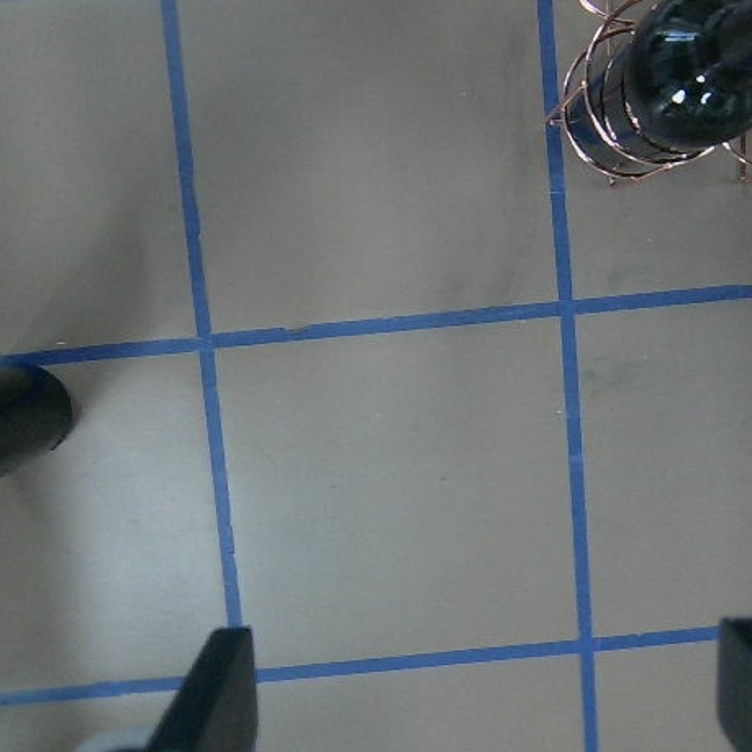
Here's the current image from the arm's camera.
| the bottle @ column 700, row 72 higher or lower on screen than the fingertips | Higher |
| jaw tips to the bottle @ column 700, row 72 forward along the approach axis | 174 mm |
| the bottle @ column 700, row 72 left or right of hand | Right |
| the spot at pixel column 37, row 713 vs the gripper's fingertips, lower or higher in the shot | Lower |
